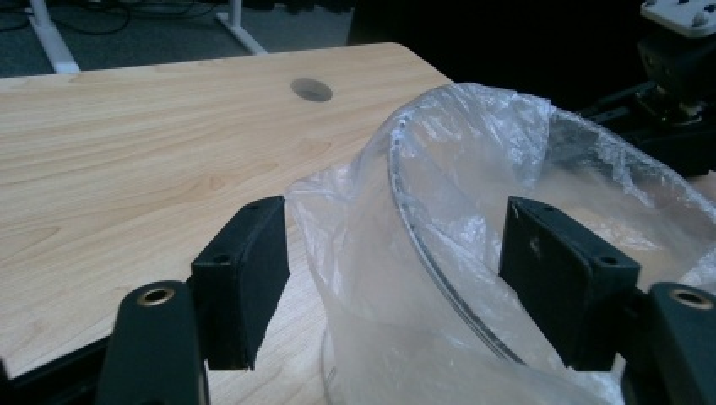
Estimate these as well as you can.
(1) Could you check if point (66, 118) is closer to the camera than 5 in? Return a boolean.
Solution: False
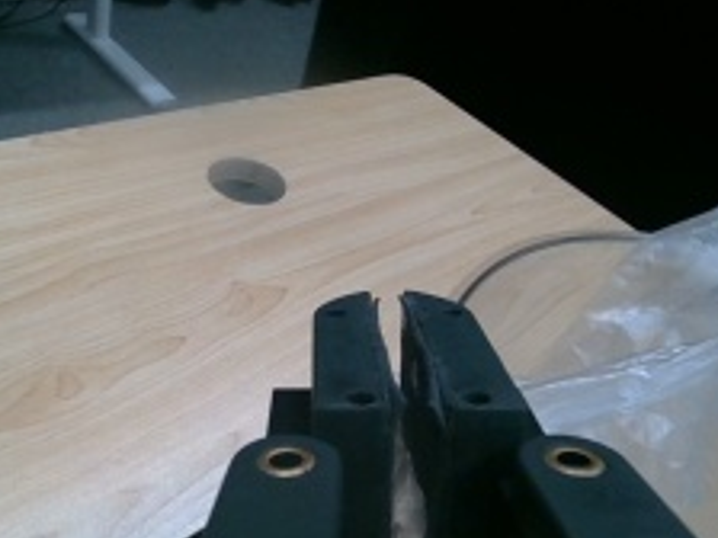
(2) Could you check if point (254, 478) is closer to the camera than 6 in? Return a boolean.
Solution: True
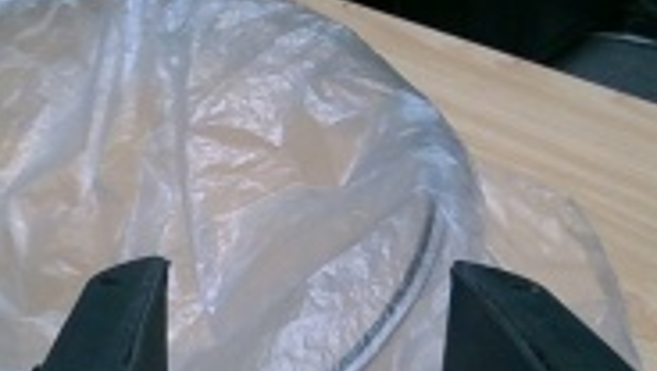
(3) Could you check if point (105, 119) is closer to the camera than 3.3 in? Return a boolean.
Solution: False
